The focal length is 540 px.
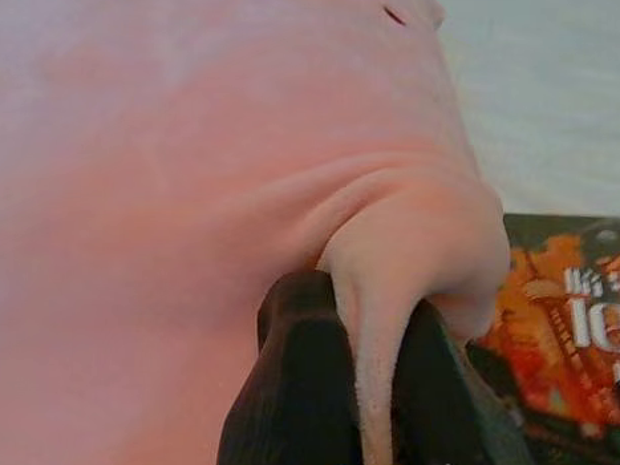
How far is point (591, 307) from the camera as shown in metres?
0.228

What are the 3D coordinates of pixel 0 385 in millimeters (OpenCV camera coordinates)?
(-59, 29, 100)

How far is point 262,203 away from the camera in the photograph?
0.108 metres

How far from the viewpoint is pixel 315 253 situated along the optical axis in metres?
0.100

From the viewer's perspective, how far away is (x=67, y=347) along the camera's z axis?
103 mm

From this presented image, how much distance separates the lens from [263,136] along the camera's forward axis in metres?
0.124

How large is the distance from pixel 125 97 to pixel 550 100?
0.335m

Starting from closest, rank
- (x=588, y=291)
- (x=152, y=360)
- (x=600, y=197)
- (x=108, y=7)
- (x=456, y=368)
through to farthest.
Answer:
(x=456, y=368), (x=152, y=360), (x=108, y=7), (x=588, y=291), (x=600, y=197)

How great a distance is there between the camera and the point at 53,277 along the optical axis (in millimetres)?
110

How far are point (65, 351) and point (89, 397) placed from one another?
1.1 cm

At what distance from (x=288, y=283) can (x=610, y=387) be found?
17.8 cm

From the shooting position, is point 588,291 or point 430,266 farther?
point 588,291

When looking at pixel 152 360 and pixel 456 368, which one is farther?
pixel 152 360

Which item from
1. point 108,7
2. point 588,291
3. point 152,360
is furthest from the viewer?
point 588,291

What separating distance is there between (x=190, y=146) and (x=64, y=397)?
59 mm

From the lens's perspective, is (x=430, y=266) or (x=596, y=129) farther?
(x=596, y=129)

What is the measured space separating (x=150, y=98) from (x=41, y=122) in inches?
1.07

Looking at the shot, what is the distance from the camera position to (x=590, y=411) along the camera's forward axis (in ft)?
0.643

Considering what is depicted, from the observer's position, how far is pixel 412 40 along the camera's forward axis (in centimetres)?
18.1

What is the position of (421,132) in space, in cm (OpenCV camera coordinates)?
(2.7, -2.4, 13.1)

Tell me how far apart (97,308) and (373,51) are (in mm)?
106

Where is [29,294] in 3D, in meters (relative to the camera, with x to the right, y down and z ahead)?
(-0.057, 0.013, 0.109)

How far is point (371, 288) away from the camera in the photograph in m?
0.071
